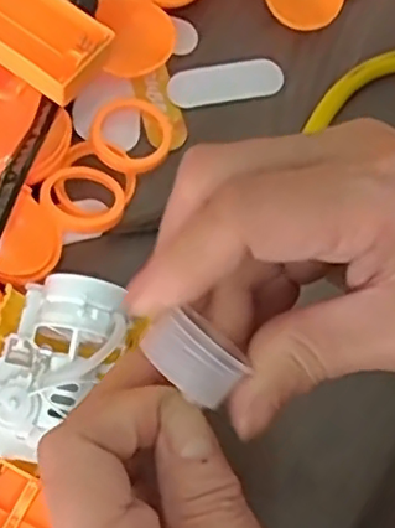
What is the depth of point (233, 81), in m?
0.33
